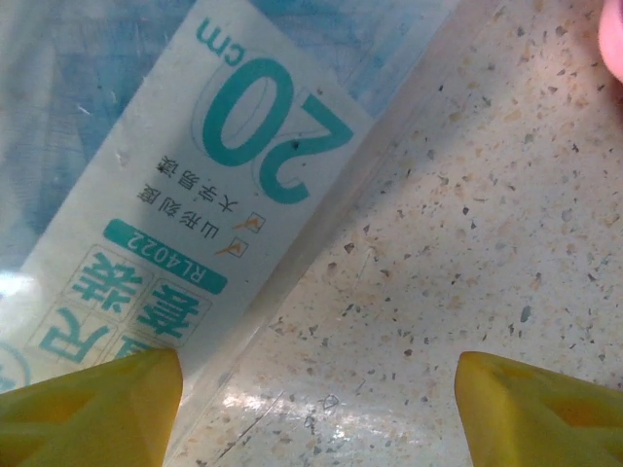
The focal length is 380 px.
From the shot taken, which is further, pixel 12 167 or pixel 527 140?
pixel 527 140

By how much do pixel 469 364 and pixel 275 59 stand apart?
0.271 feet

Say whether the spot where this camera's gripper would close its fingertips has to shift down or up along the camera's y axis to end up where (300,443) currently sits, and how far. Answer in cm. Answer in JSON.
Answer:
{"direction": "down", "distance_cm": 2.8}

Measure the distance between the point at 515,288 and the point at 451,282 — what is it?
0.02m

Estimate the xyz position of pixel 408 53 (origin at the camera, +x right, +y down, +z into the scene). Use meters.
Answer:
(0.026, -0.047, 0.099)

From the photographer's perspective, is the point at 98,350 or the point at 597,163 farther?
the point at 597,163

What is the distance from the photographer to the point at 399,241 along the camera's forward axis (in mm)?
107

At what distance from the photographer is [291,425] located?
0.11 m

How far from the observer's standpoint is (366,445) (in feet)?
0.38

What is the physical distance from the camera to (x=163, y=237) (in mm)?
90

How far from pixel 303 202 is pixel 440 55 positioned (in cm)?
5.4

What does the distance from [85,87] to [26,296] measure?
2.00 inches

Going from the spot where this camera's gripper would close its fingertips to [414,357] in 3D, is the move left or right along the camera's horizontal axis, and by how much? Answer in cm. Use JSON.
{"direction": "right", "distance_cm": 3.0}

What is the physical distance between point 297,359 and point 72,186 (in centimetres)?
7.2

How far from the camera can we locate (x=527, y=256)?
0.12 meters

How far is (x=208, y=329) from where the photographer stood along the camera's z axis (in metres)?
0.10

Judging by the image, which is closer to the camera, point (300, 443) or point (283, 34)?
point (283, 34)

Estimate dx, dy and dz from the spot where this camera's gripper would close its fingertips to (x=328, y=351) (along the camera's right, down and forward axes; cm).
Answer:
(0.4, 0.0, 1.5)

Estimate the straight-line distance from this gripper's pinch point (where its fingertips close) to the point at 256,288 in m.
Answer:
0.03

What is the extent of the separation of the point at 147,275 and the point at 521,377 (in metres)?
0.09

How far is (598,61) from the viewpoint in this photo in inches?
4.37

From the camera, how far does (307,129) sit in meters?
0.09

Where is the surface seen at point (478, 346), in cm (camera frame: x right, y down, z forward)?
(5.3, 3.6, 11.9)

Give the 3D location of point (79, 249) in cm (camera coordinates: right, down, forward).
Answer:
(-5.5, 0.4, 8.9)

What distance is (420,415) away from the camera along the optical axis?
11.8 cm
